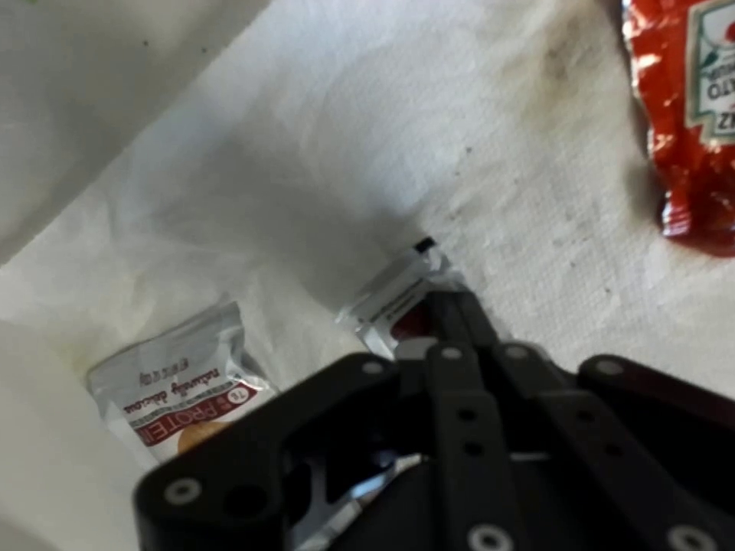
Query: Which has the larger distance to the camera, the silvery foil packet located at [179, 382] or the spot at [546, 177]?
Result: silvery foil packet located at [179, 382]
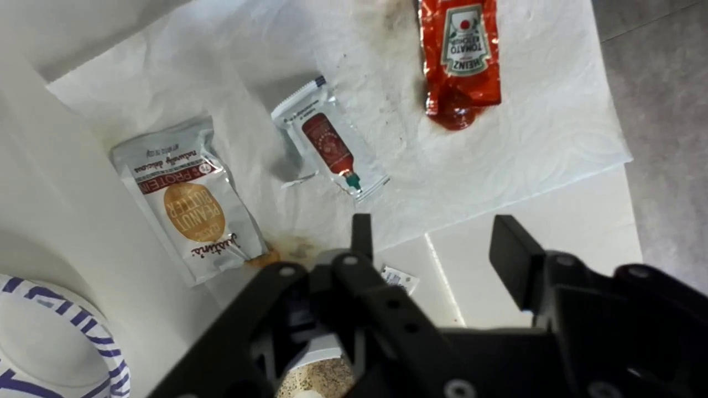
Query: Which has the larger distance to the camera, the spot at [676, 175] or the peanut butter packet located at [194, 212]?
Result: spot at [676, 175]
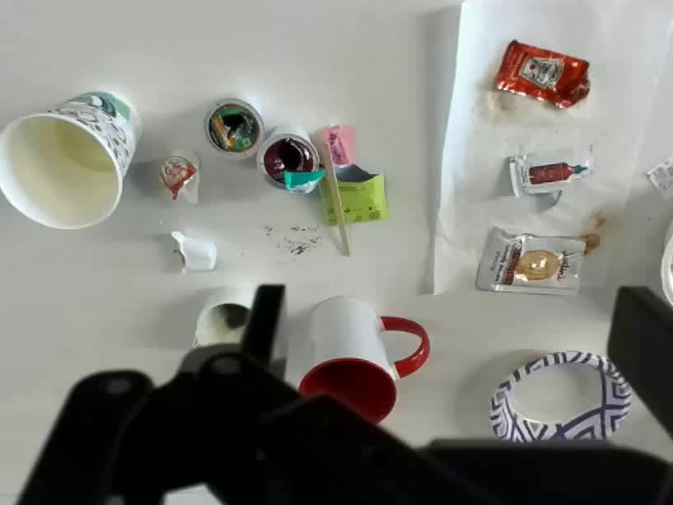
Query: Which has the larger distance to the camera, the spot at [32, 242] or the spot at [446, 497]?
Result: spot at [32, 242]
